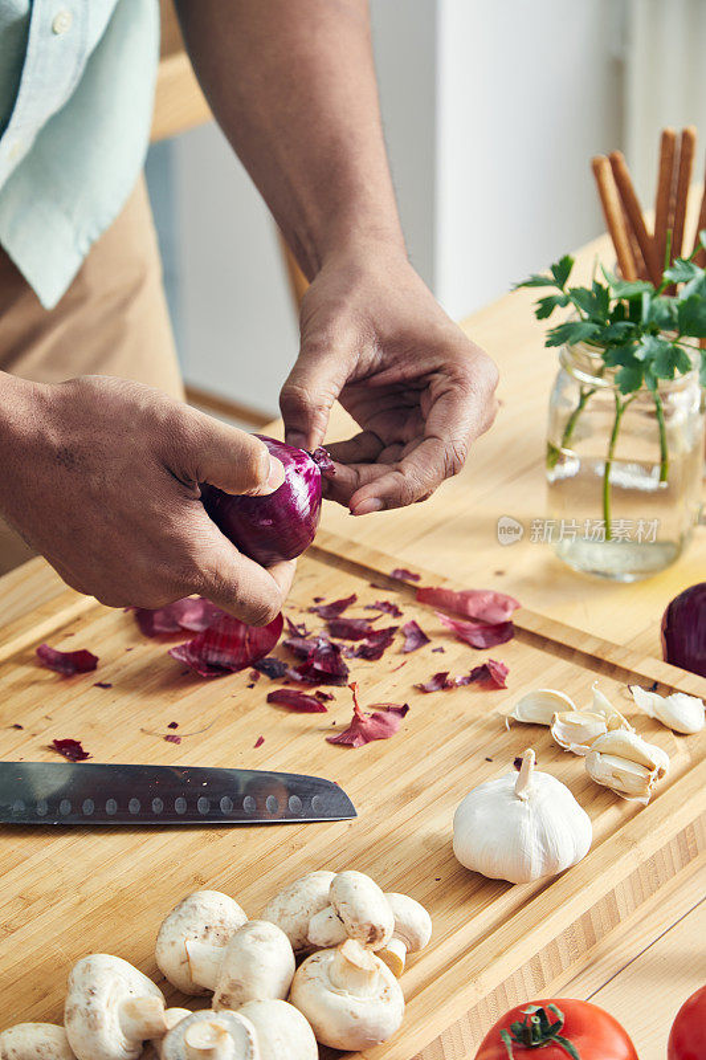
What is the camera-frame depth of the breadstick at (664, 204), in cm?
114.1
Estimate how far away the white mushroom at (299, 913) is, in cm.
83.2
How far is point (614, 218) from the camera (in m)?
1.150
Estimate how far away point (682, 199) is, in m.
1.145
